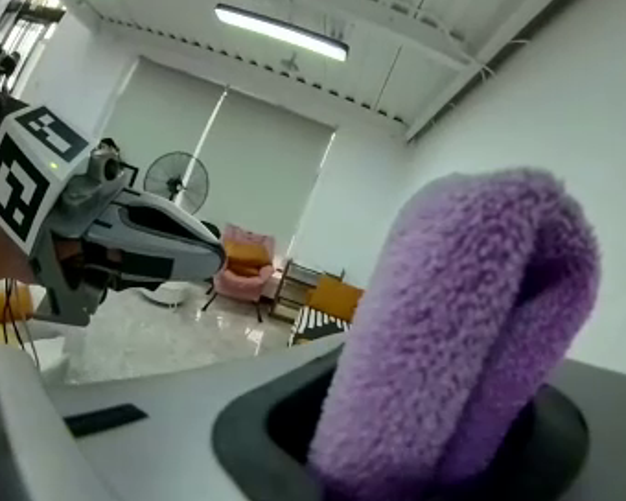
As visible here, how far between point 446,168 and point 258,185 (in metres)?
2.55

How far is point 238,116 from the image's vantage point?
3.72 m

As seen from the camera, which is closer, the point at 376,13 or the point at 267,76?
the point at 376,13

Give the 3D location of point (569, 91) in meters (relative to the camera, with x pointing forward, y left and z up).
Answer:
(0.670, -0.998, 0.624)

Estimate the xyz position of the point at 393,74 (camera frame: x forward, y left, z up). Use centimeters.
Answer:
(235.0, -70.4, 174.9)

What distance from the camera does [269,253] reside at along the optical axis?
11.321 ft

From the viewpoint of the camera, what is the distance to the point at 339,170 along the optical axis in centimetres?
359.2

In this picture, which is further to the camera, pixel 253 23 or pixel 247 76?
pixel 247 76

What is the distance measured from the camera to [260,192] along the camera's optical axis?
3786mm

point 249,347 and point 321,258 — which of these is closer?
point 249,347

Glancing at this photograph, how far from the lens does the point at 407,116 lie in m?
3.10

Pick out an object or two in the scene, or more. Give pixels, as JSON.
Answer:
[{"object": "cloth", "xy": [457, 317]}]

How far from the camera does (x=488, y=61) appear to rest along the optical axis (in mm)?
1445

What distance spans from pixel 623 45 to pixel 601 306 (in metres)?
0.93

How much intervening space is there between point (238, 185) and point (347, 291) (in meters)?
2.03

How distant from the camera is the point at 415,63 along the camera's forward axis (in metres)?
2.02

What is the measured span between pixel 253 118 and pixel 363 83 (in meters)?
1.66

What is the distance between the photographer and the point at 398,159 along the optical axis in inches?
137.19
